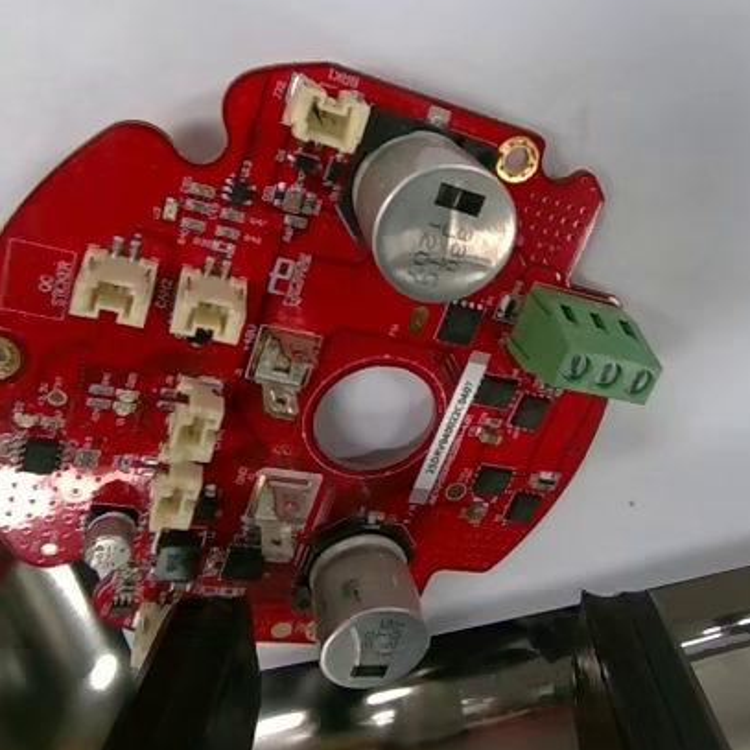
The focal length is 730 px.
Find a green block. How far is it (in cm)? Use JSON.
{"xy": [572, 341], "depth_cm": 9.3}
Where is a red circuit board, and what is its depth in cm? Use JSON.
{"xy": [107, 402], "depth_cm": 9.4}
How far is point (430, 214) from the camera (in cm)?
7.6
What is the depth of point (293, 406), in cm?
10.1
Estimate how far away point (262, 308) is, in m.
0.094
